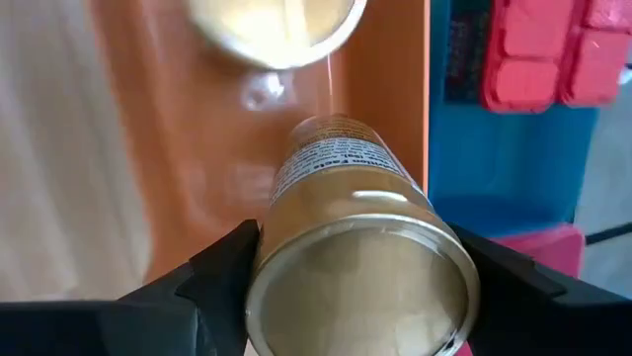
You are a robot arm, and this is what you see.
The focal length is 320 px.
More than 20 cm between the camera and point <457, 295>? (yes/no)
No

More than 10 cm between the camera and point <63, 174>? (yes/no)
Yes

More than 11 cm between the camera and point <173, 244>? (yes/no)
Yes

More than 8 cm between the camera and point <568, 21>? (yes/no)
Yes

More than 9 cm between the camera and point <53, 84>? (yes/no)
Yes

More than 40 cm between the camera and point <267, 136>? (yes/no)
No

